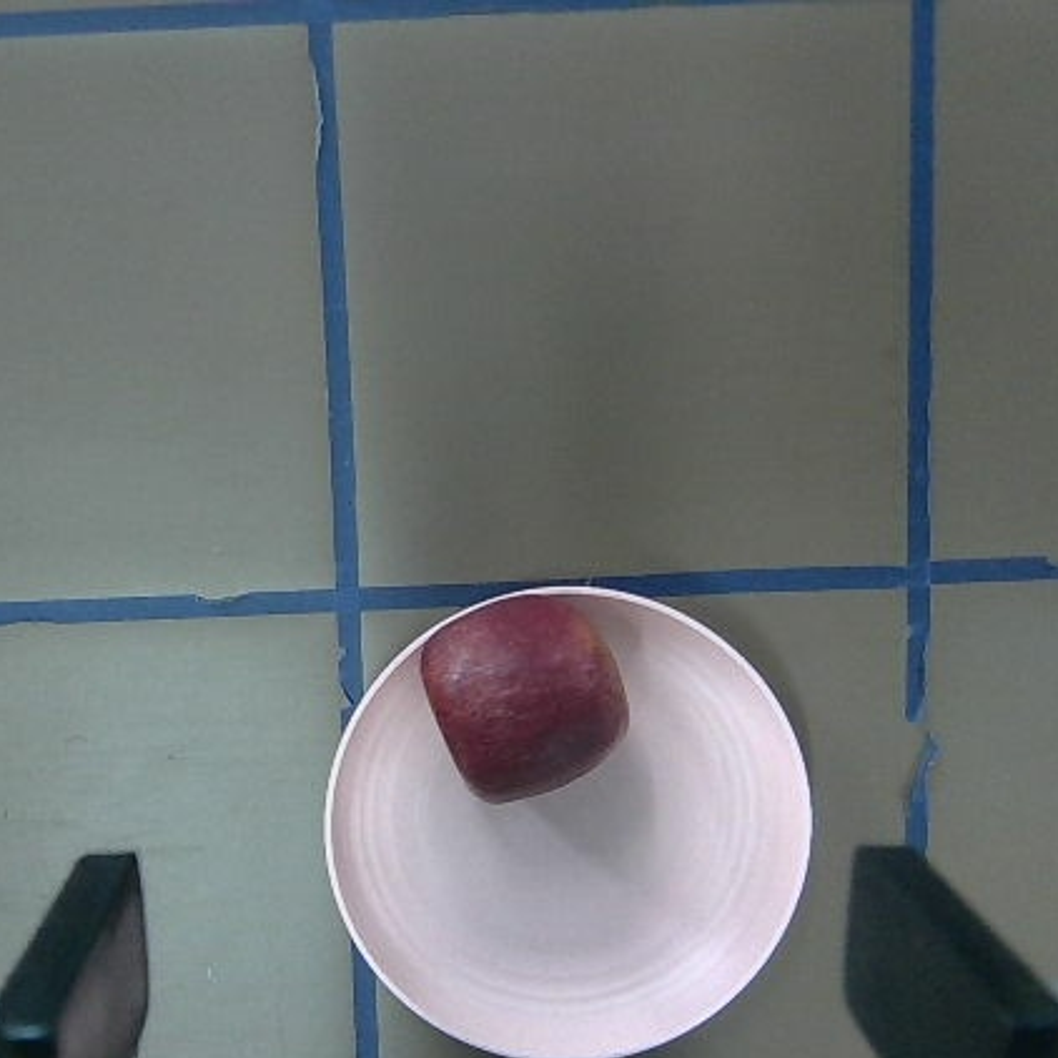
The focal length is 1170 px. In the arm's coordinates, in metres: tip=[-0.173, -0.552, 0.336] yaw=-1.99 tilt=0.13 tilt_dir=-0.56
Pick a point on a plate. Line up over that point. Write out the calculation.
Plate: pixel (580, 921)
Spot straight below the gripper: (444, 647)
Offset right in the image ≈ 0.057 m
Offset up in the image ≈ -0.127 m
Image right, in the arm's axes = (cos(yaw), sin(yaw)) = (cos(-1.99), sin(-1.99)) = (-0.407, -0.913)
Image up, in the arm's axes = (-sin(yaw), cos(yaw)) = (0.913, -0.407)
Move = offset right × image right + offset up × image up = 0.057 × (-0.407, -0.913) + (-0.127) × (0.913, -0.407) = (-0.139, 0.000) m
Target = tip + move = (-0.173, -0.552) + (-0.139, 0.000) = (-0.312, -0.552) m
Length of the move = √((-0.139)² + 0.000²) = 0.139 m
Already lined up (within 0.02 m)? 0.139 ≥ 0.02, so no
